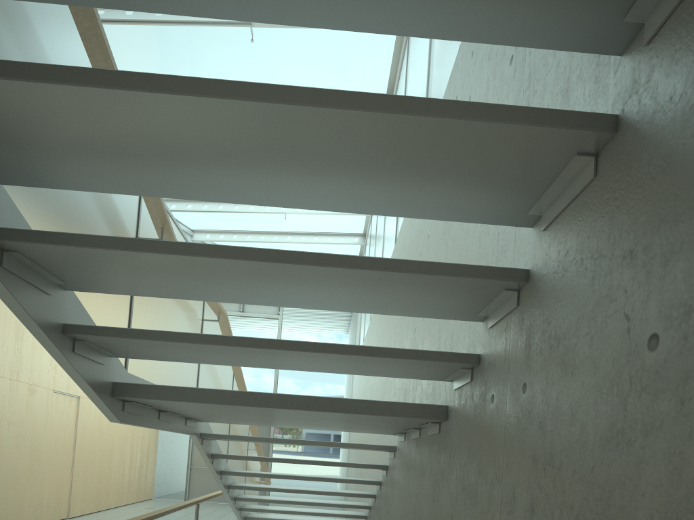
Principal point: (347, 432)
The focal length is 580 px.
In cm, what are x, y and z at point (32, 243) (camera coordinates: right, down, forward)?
(-87, -52, 159)

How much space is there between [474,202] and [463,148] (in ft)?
0.87

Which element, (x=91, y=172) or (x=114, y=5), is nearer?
(x=114, y=5)

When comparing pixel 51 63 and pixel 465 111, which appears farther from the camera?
pixel 51 63

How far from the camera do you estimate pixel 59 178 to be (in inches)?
60.2

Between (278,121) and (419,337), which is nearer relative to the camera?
(278,121)

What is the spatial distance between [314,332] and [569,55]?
43.5 feet

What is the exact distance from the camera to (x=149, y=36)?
21.5 feet

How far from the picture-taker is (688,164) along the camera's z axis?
0.91 metres

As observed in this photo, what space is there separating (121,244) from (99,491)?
10.1m

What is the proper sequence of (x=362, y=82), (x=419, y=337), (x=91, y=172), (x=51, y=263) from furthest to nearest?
(x=362, y=82)
(x=419, y=337)
(x=51, y=263)
(x=91, y=172)

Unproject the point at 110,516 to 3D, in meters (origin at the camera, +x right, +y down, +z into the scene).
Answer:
(-4.18, 1.50, 10.16)

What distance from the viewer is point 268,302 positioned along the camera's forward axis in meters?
2.04

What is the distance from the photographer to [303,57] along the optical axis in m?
6.93

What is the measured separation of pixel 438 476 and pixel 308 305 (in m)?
1.11

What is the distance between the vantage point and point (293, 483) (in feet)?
47.0

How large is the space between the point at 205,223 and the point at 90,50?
1103 centimetres

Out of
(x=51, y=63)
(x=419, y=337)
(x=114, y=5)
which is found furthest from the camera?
(x=419, y=337)

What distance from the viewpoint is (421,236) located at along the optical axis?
3.86 meters

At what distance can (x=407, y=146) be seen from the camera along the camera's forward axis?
1.26 m

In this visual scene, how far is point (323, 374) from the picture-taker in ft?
47.5

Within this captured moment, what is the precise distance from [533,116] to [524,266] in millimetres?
569

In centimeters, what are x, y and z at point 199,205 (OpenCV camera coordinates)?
(-284, -438, 1111)
